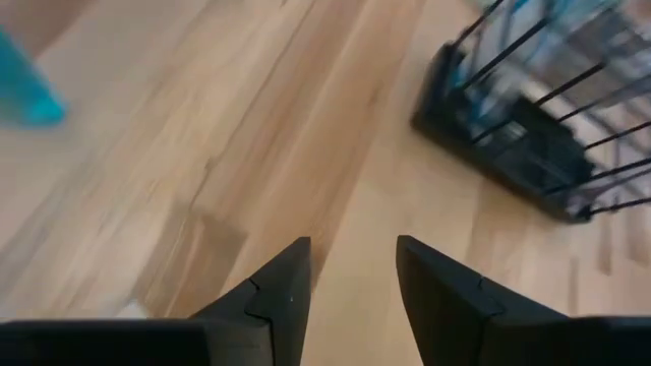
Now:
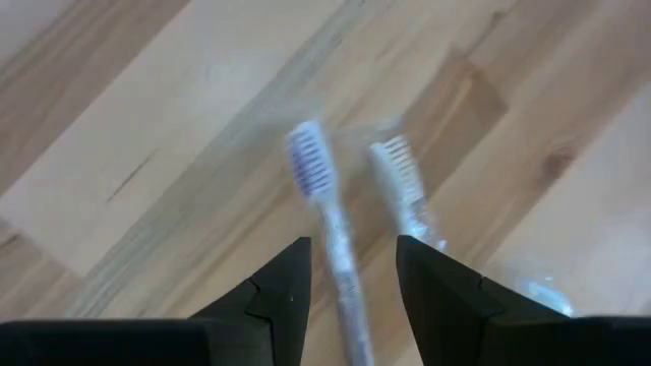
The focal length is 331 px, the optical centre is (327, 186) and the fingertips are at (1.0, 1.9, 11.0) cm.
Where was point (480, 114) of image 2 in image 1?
[221, 251]
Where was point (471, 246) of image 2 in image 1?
out of view
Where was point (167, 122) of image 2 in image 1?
out of view
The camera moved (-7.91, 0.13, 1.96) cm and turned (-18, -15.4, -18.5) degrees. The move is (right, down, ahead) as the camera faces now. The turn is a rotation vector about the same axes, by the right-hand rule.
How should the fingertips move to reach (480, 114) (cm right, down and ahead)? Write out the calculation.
Match in image 1: (221, 251)
Lens distortion: small
With the camera's turn undone = (221, 251) rotated by (18, 15.4, 18.5) degrees = (315, 125)
Parallax in x = 315 − 480 = -165 px
Pixels from centre = 315 − 327 = -12 px
Depth = (focal length × move right − pixels from centre × move ahead) ÷ parallax = (331 × (-7.91) − (-12) × 1.96) ÷ (-165) = (-2618.21 − (-23.52)) ÷ (-165) = -2594.69 ÷ (-165) = 15.7 cm
Right of the camera = (x − centre x) × depth ÷ focal length = (480 − 327) × 15.7 ÷ 331 = 7.3 cm
Down from the camera = (y − centre y) × depth ÷ focal length = (114 − 186) × 15.7 ÷ 331 = -3.4 cm
Offset = (right, down, depth) − fingertips = (7.3, -3.4, 15.7) − (1.0, 1.9, 11.0) = (6.3, -5.3, 4.7) cm
Would closing now pinch that exact spot? no
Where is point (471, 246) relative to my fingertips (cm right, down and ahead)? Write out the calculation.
Match in image 1: out of view, so can't triangulate
Depth ≈ 16.0 cm
Right of the camera = (x − centre x) × depth ÷ focal length = (471 − 327) × 16.0 ÷ 331 = 7.0 cm
Down from the camera = (y − centre y) × depth ÷ focal length = (246 − 186) × 16.0 ÷ 331 = 2.9 cm
Offset = (right, down, depth) − fingertips = (7.0, 2.9, 16.0) − (1.0, 1.9, 11.0) = (6.0, 1.0, 5.0) cm
Would closing now pinch that exact spot? no
